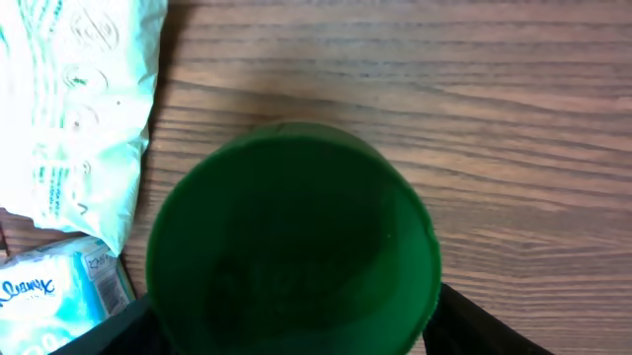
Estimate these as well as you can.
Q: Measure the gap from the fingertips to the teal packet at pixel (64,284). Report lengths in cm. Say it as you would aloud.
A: Eleven centimetres.
